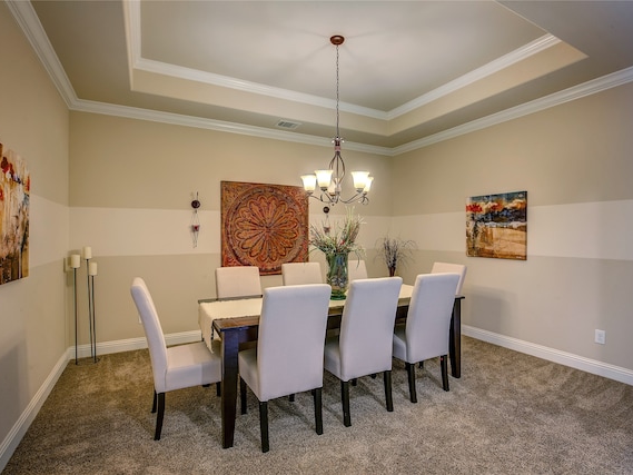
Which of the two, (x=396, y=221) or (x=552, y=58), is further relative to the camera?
(x=396, y=221)

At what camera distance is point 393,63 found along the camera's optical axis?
133 inches

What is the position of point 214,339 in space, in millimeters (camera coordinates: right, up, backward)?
(-750, -750, -2586)

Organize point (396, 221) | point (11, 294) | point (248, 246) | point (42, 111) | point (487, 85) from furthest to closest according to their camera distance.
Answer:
point (396, 221) > point (248, 246) > point (487, 85) > point (42, 111) > point (11, 294)

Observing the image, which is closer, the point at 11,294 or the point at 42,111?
the point at 11,294

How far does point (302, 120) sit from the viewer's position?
418cm

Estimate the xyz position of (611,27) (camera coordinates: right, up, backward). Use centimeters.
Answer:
(199, 142, -233)

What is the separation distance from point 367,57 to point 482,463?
325cm

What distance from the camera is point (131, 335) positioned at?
12.7 ft

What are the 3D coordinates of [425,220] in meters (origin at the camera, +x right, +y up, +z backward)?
(1.54, 0.24, -4.92)

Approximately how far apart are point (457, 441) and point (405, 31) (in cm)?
302

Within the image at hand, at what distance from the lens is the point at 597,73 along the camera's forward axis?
297 cm

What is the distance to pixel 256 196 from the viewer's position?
446 centimetres

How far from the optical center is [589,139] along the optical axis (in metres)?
3.19

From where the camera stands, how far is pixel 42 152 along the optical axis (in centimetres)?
276

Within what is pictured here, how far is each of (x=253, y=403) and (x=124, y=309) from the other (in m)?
2.01

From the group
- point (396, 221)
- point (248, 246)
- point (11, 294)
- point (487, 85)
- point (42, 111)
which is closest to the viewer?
point (11, 294)

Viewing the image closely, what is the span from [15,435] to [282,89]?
371 cm

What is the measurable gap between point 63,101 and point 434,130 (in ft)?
13.4

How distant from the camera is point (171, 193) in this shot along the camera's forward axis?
4057 millimetres

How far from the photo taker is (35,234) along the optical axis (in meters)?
2.60

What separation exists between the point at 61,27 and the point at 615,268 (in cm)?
468

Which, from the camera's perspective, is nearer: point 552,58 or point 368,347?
point 368,347
